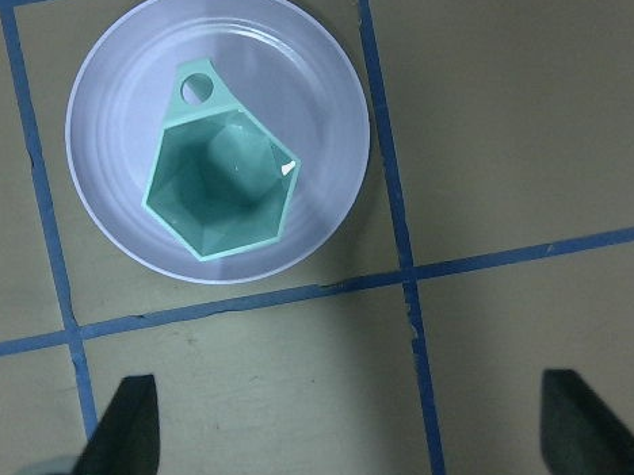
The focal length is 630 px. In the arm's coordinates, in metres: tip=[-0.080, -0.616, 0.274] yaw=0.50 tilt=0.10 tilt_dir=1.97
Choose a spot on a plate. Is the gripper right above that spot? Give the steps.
Plate: pixel (275, 57)
Where the gripper would land: (314, 243)
Error right in the image: about -0.024 m
Error up in the image: about 0.126 m
Image right, in the arm's axes = (cos(yaw), sin(yaw)) = (cos(0.50), sin(0.50)) = (0.878, 0.479)
Image up, in the arm's axes = (-sin(yaw), cos(yaw)) = (-0.479, 0.878)
Move = error right * image right + error up * image up = -0.024 * (0.878, 0.479) + 0.126 * (-0.479, 0.878) = (-0.081, 0.099) m
Goal = tip + move = (-0.080, -0.616) + (-0.081, 0.099) = (-0.161, -0.517) m
Distance to move = sqrt((-0.081)^2 + 0.099^2) = 0.128 m
Lined up (within 0.02 m)? 0.128 >= 0.02, so no
